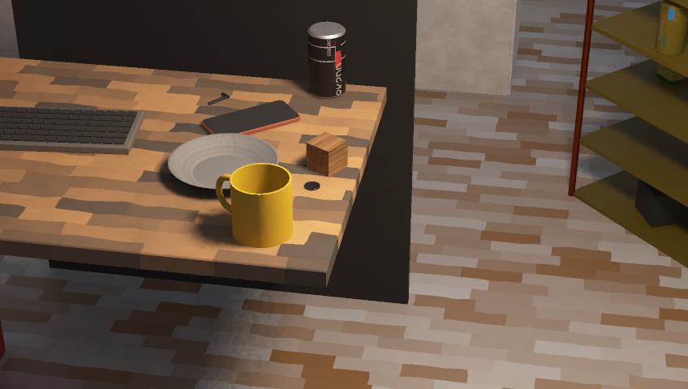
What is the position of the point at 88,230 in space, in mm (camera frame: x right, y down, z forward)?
(-381, 54, 1986)

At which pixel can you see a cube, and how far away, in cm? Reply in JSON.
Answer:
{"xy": [326, 154], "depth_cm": 209.8}

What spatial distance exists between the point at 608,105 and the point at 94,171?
2095 mm

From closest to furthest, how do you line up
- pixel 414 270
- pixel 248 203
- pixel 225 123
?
pixel 248 203, pixel 225 123, pixel 414 270

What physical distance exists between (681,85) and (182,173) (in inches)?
62.85

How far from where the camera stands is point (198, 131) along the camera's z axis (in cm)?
224.5

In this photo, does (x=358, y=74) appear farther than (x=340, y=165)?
Yes

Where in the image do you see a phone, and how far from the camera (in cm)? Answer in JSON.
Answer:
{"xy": [252, 119], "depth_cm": 226.4}

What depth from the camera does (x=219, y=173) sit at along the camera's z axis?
2119mm

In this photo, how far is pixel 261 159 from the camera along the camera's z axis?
2.145 m

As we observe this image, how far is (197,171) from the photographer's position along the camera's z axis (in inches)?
83.68

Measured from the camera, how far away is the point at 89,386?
2793 millimetres

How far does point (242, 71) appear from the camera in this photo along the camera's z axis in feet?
9.176

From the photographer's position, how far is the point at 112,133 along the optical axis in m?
2.206

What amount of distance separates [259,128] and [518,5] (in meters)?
1.811

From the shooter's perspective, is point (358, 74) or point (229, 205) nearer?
point (229, 205)

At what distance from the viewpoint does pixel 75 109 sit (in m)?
2.286

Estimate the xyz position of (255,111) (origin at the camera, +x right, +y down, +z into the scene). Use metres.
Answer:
(-0.153, -0.143, 2.289)

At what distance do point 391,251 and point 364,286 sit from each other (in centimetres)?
11.9
